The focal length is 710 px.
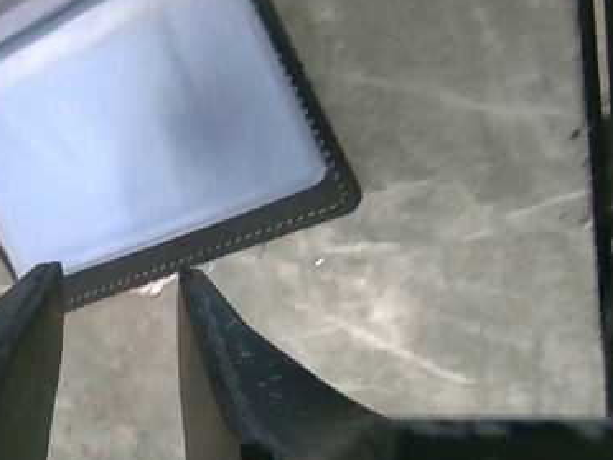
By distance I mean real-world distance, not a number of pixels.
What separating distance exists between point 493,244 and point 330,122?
0.050 m

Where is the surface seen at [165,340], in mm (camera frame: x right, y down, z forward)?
(-42, 33, 209)

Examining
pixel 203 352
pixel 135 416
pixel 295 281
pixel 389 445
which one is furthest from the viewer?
pixel 135 416

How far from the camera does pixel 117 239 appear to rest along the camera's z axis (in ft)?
0.624

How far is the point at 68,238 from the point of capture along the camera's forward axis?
19.1 cm

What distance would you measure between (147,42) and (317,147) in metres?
0.049

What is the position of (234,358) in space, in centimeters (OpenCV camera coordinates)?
(-1.0, 1.7, 9.4)

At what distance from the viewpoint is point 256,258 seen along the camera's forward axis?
0.643 ft

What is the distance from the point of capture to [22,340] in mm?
95

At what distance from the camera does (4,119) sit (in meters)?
0.176

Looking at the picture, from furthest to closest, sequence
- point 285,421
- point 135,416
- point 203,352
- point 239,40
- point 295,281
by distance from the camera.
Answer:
point 135,416, point 295,281, point 239,40, point 203,352, point 285,421

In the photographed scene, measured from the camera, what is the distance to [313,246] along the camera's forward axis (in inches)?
7.61

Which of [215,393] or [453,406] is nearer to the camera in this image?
[215,393]

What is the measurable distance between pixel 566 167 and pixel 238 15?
83 mm

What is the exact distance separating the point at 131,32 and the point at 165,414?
0.118 m

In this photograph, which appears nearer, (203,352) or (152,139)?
(203,352)

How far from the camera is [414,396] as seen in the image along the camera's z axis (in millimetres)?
207

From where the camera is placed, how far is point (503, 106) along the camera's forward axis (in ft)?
0.576

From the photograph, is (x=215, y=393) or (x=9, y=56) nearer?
(x=215, y=393)

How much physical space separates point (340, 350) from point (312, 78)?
0.075m

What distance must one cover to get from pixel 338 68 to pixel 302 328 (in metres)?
0.072

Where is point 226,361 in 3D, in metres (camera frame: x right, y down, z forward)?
(-0.010, 0.017, 0.092)

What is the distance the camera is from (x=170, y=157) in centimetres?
17.9
